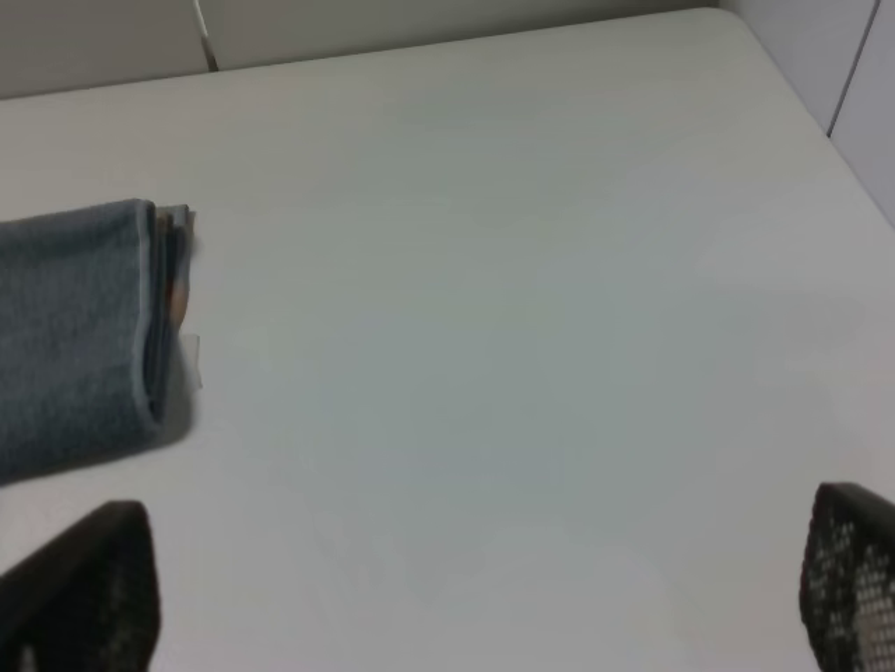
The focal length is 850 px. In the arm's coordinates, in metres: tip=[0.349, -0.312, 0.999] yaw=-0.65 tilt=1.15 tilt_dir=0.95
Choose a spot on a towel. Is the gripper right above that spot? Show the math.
Towel: pixel (88, 273)
Going straight down, the gripper lands: below the image
Gap right in the image ~ -0.212 m
Gap up in the image ~ 0.312 m
Image right, in the arm's axes = (cos(yaw), sin(yaw)) = (cos(-0.65), sin(-0.65)) = (0.796, -0.605)
Image up, in the arm's axes = (-sin(yaw), cos(yaw)) = (0.605, 0.796)
Move = gap right * image right + gap up * image up = -0.212 * (0.796, -0.605) + 0.312 * (0.605, 0.796) = (0.020, 0.377) m
Target = tip + move = (0.349, -0.312) + (0.020, 0.377) = (0.369, 0.065) m
Distance to move = sqrt(0.020**2 + 0.377**2) = 0.378 m
Lined up (within 0.02 m)? 0.378 >= 0.02, so no
